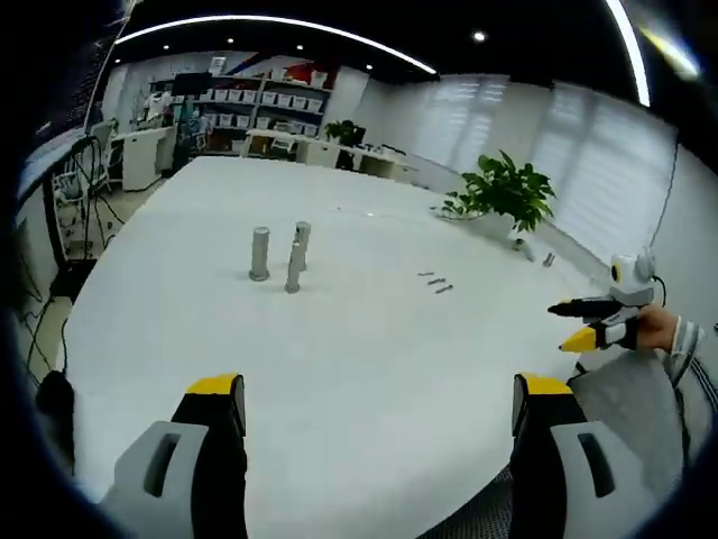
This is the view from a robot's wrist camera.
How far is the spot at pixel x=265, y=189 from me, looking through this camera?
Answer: 0.674 m.
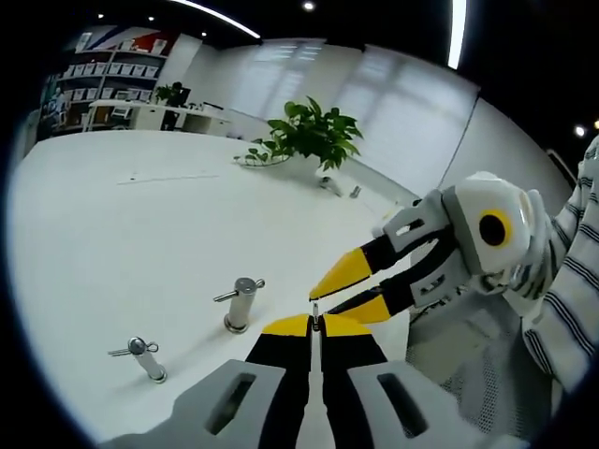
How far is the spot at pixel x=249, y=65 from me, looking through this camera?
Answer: 2.827 m.
